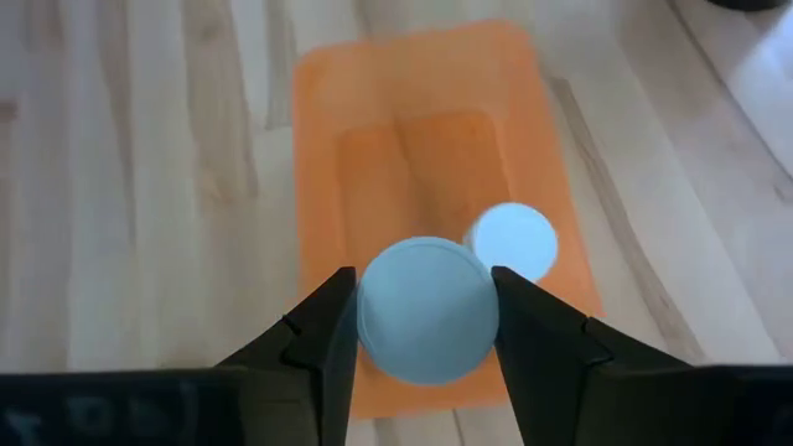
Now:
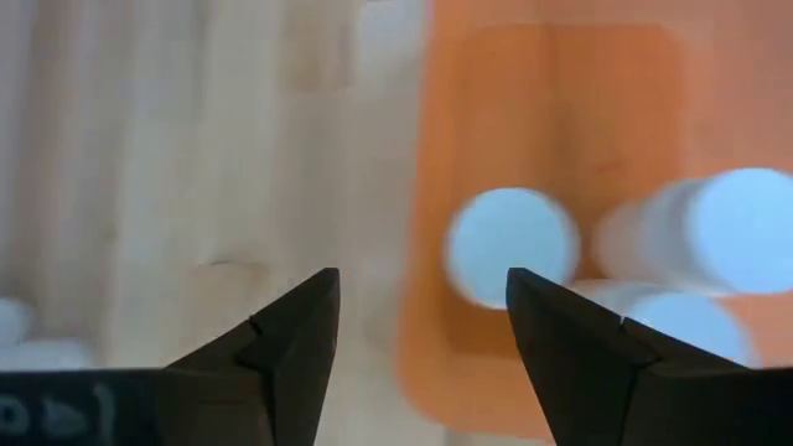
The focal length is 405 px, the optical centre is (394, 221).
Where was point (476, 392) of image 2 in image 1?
[402, 416]
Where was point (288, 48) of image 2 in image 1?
[202, 176]
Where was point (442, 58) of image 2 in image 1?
[324, 160]
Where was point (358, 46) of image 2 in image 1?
[258, 163]
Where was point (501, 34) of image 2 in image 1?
[363, 134]
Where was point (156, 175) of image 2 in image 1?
[103, 301]
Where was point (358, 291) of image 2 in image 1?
hidden
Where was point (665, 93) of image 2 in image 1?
[488, 153]
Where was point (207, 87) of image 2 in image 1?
[139, 219]
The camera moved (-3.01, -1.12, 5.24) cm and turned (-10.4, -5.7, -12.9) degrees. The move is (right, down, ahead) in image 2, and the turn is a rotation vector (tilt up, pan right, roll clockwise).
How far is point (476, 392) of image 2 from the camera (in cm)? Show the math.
Match in image 1: (402, 416)
Lens distortion: small
With the camera's turn undone = (402, 416) rotated by (10.4, 5.7, 12.9) degrees = (407, 334)
Shift in x = 407 − 476 = -69 px
Pixels from centre = 407 − 394 = 13 px
Depth = (focal length × move right − pixels from centre × move ahead) ÷ shift = (405 × (-3.01) − 13 × 5.24) ÷ (-69) = (-1219.05 − 68.12) ÷ (-69) = -1287.17 ÷ (-69) = 18.7 cm
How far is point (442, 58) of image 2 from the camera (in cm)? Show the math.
Match in image 1: (324, 160)
Lens distortion: small
With the camera's turn undone = (324, 160) rotated by (10.4, 5.7, 12.9) degrees = (387, 73)
Shift in x = 387 − 442 = -55 px
Pixels from centre = 387 − 394 = -7 px
Depth = (focal length × move right − pixels from centre × move ahead) ÷ shift = (405 × (-3.01) − (-7) × 5.24) ÷ (-55) = (-1219.05 − (-36.68)) ÷ (-55) = -1182.37 ÷ (-55) = 21.5 cm
